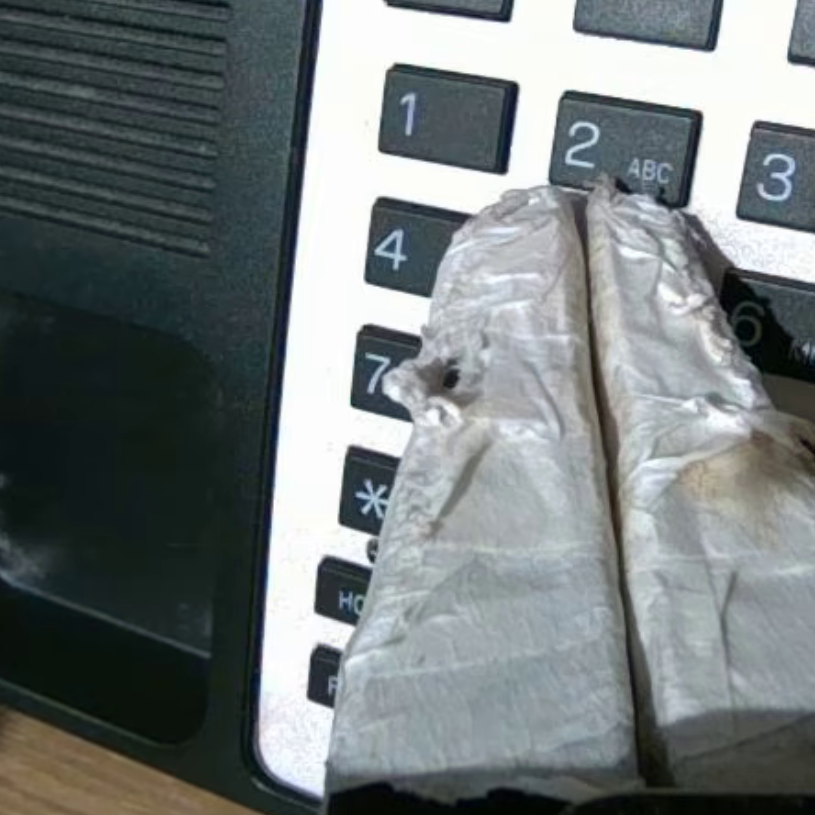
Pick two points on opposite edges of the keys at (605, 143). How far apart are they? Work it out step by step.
Actual size ≈ 1.5 cm
Opposite edges: (554, 134), (693, 160)
Size in pixels = √((693 - 554)² + (160 - 134)²) = 141 px
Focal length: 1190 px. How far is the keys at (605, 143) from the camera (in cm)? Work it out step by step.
Depth = focal length · actual size / size in pixels = 1190 · 1.5 / 141 = 12.7 cm
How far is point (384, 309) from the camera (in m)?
0.14
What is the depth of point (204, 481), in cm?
15.7
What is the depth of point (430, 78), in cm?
12.9
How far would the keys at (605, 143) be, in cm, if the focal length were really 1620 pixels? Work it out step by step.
Depth = focal length · actual size / size in pixels = 1620 · 1.5 / 141 = 17.2 cm
